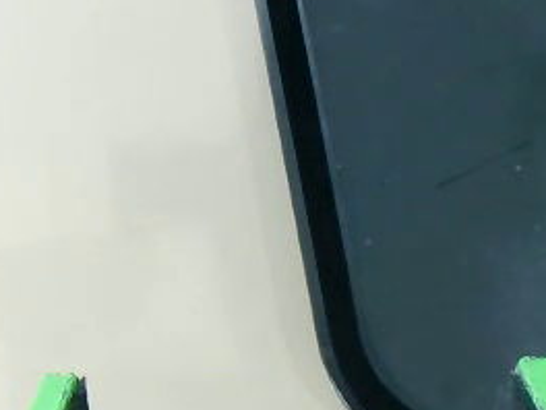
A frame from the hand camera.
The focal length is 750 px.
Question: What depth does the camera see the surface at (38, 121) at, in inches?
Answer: 11.6 inches

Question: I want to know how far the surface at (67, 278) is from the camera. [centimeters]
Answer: 28.7 centimeters

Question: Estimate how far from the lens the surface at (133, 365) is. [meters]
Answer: 0.280 meters

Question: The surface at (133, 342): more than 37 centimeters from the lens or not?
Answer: no

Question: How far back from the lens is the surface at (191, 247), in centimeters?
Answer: 28.0 centimeters

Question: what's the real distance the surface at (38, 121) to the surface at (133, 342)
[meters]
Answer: 0.097 meters

